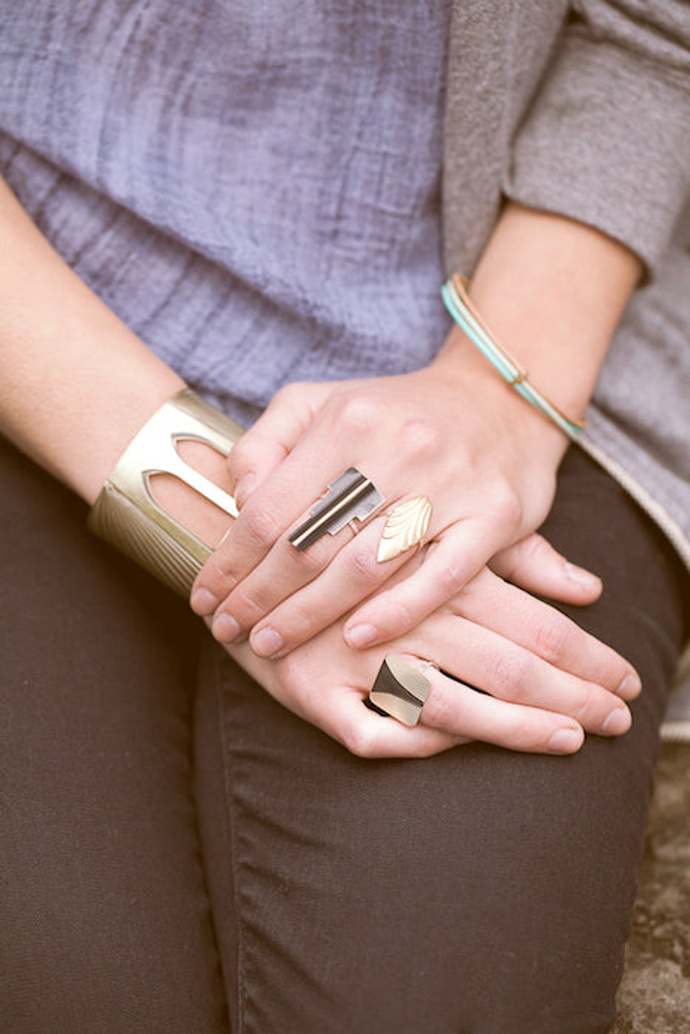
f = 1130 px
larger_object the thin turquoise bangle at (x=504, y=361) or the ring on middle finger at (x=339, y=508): the thin turquoise bangle
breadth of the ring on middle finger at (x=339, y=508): 14 millimetres
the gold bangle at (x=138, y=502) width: 57 millimetres
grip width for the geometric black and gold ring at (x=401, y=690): 21 millimetres
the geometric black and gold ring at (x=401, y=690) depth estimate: 322 millimetres
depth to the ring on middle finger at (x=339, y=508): 327 millimetres
